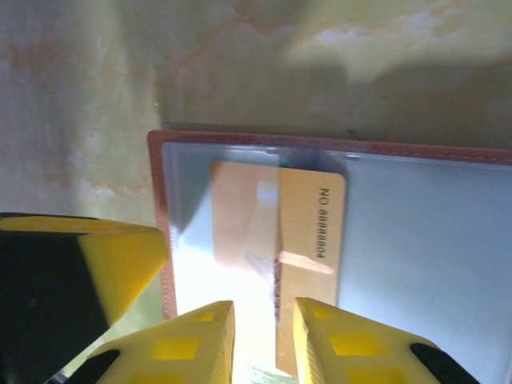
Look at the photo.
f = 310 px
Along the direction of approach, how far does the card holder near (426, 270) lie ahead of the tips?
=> 0.4 inches
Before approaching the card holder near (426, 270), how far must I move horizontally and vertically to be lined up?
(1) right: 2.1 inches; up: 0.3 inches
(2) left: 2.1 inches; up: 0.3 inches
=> 1
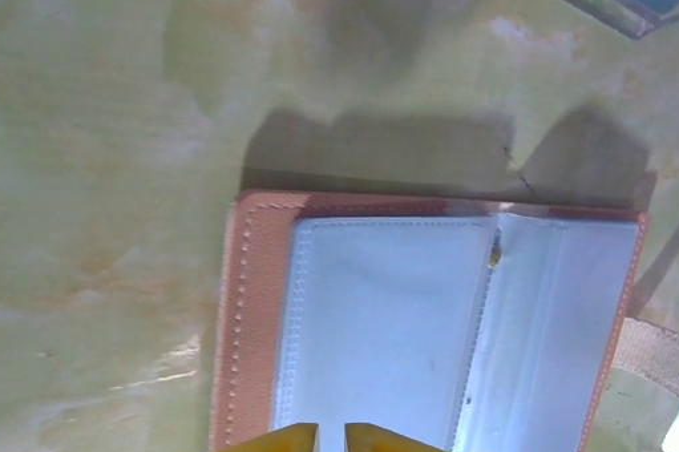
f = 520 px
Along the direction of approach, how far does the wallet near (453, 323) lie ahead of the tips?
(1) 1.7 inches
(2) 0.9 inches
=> 1
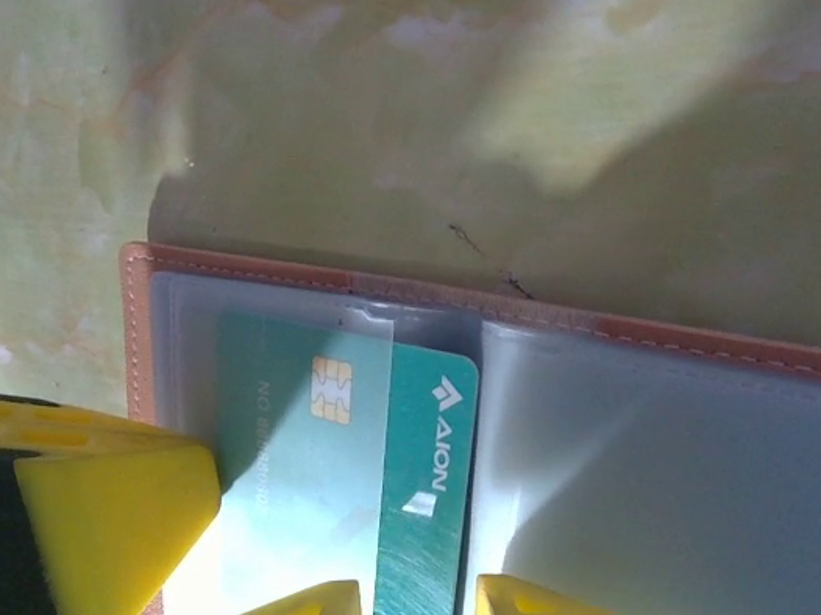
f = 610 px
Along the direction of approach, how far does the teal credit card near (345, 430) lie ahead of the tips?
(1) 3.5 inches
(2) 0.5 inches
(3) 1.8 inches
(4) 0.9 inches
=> 4
